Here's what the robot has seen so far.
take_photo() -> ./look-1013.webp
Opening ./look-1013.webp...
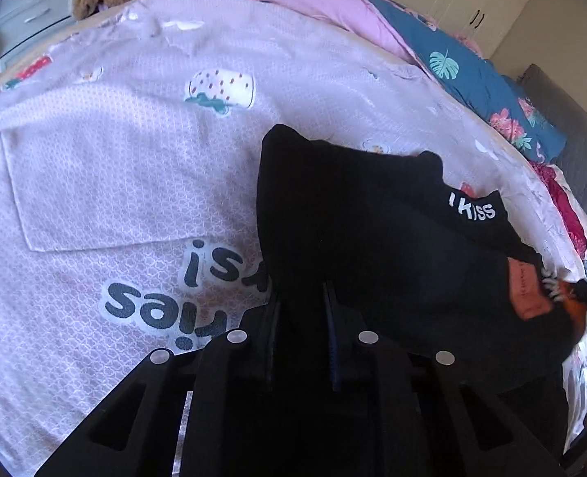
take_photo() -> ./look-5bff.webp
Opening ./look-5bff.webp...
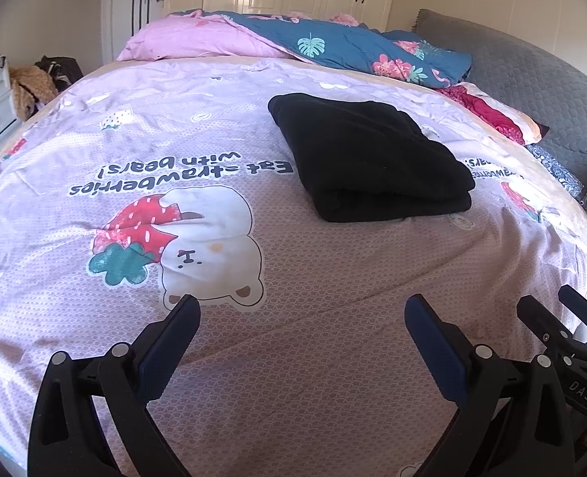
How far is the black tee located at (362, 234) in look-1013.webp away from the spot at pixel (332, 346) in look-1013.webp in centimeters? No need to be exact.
That's roughly 9 cm.
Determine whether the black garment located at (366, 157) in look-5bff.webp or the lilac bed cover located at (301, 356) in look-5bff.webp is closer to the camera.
The lilac bed cover is in front.
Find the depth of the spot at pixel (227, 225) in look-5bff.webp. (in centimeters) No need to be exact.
It's 21 cm away.
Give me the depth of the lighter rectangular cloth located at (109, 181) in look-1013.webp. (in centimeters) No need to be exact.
Its depth is about 12 cm.
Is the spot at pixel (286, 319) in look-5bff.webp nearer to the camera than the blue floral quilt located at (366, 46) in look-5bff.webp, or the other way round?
Going with the spot at pixel (286, 319) in look-5bff.webp.
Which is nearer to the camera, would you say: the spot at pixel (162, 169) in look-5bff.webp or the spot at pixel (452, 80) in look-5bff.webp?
The spot at pixel (162, 169) in look-5bff.webp is nearer the lens.
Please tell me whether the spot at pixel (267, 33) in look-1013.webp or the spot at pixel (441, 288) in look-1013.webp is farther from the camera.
The farther one is the spot at pixel (267, 33) in look-1013.webp.
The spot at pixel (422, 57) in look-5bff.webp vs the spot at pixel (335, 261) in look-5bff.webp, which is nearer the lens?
It looks like the spot at pixel (335, 261) in look-5bff.webp is nearer.
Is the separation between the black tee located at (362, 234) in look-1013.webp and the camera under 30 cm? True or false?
true
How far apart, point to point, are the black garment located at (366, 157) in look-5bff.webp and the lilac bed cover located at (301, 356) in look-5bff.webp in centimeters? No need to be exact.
Approximately 18 cm.
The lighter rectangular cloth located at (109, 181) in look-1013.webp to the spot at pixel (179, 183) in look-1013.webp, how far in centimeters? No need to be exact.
approx 5 cm
